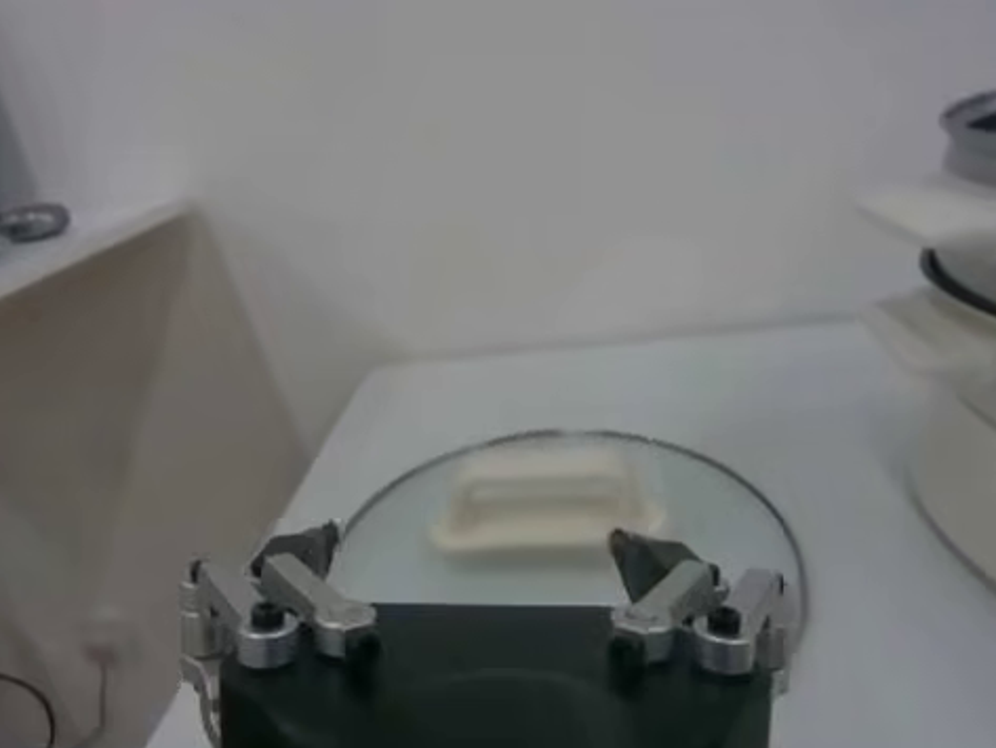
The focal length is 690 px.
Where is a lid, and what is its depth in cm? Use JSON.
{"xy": [599, 470], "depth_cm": 39.0}
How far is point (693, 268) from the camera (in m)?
0.661
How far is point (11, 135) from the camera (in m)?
0.727
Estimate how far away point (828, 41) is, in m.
0.564
